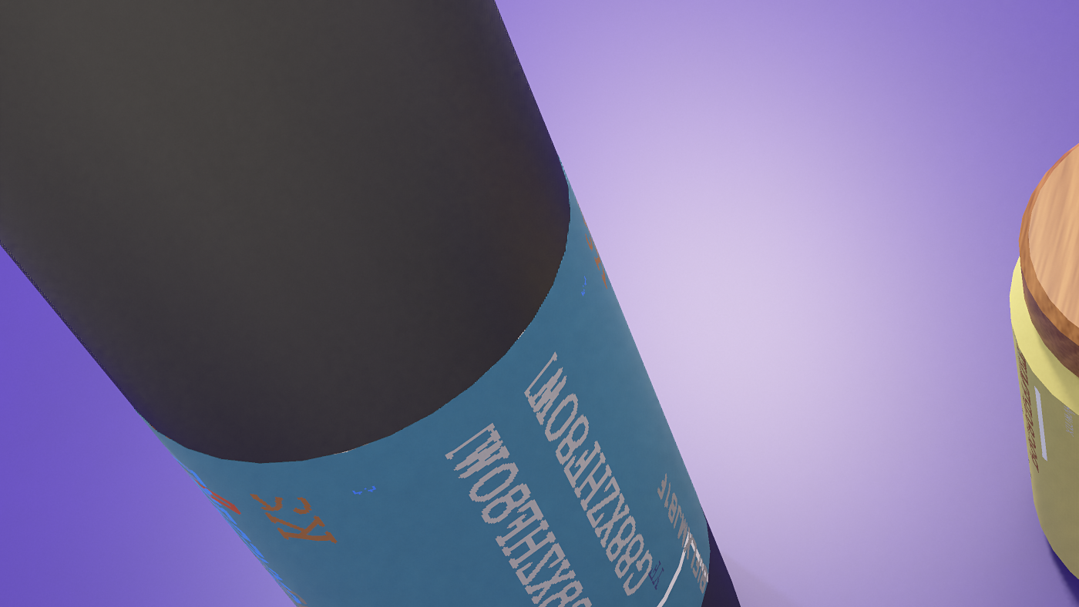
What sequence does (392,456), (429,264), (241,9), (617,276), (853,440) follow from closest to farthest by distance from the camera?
(241,9)
(429,264)
(392,456)
(853,440)
(617,276)

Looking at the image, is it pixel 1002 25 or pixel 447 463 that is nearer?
pixel 447 463

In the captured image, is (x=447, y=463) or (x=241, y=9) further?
(x=447, y=463)

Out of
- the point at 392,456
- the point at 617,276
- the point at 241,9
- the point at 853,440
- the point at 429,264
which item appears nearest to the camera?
the point at 241,9

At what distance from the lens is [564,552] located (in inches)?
12.21

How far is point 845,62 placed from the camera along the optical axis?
0.513m

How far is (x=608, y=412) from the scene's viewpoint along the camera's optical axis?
0.306 meters

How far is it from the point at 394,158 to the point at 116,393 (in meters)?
0.304

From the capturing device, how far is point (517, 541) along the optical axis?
30.0 centimetres

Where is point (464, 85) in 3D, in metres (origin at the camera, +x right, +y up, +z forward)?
(-0.011, 0.032, 0.244)

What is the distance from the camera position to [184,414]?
267mm

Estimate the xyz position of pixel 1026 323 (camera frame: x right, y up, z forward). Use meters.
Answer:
(0.099, -0.004, 0.338)

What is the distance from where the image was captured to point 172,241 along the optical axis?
0.753 ft

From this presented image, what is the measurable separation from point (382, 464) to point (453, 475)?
1.4 centimetres

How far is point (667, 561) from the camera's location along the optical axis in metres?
0.343

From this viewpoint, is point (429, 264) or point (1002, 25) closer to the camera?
point (429, 264)

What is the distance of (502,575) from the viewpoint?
12.00 inches

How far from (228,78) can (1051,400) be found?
0.626 feet

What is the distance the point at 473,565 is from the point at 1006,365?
0.187 meters

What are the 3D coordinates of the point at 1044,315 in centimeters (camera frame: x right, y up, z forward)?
(9.7, -0.2, 31.9)

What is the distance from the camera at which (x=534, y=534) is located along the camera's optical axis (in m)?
0.302

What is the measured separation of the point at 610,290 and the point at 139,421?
23.8 cm

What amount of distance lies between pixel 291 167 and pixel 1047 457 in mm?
197
